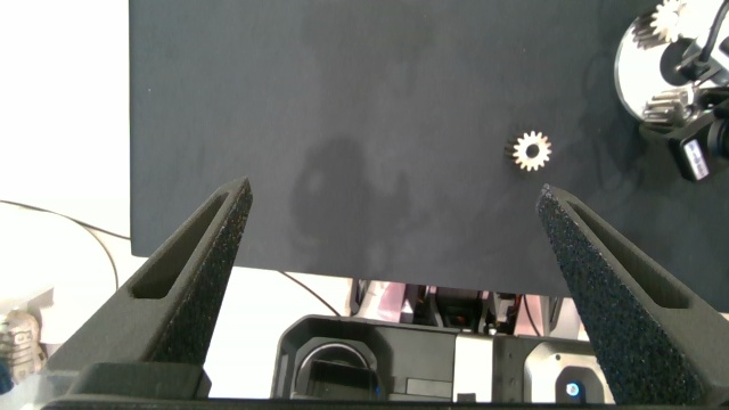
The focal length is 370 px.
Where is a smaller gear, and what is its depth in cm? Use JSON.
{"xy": [527, 149], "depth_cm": 40.1}
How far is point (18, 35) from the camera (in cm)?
107.1
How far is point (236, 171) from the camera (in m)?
0.404
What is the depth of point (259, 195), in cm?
41.2
